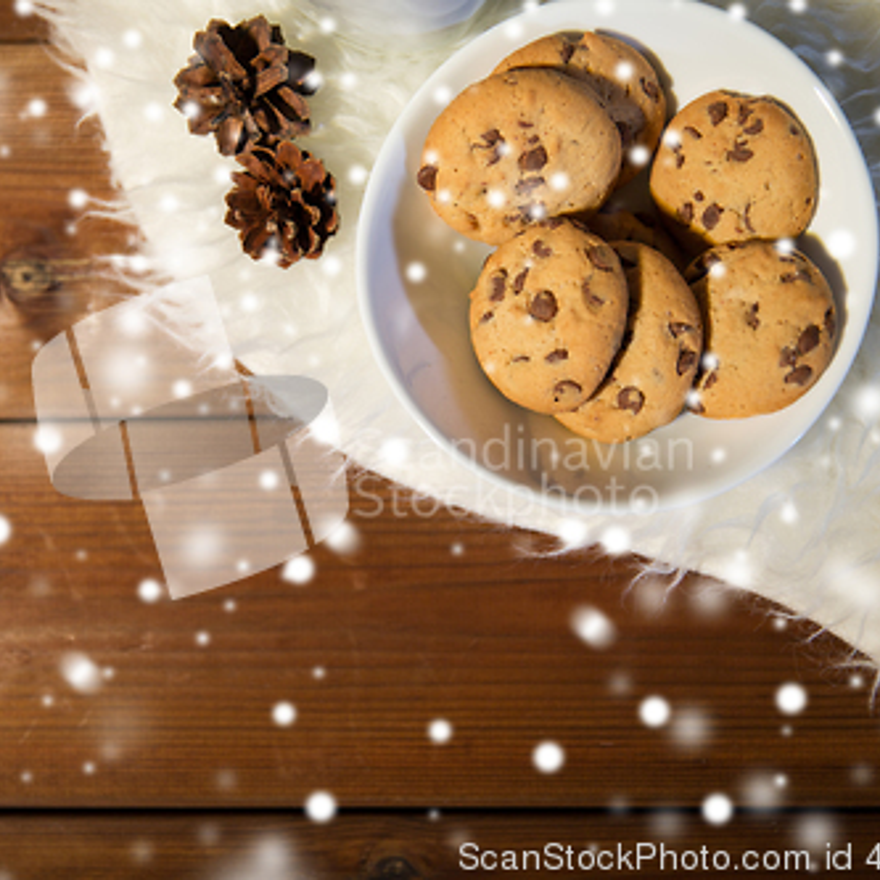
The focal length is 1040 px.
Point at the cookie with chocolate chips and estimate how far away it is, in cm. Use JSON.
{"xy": [519, 154], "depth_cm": 30.9}
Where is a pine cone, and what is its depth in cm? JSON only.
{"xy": [244, 85], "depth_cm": 35.9}
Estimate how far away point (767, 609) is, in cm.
37.3
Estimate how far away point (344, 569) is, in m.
0.380
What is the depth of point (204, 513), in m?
0.382
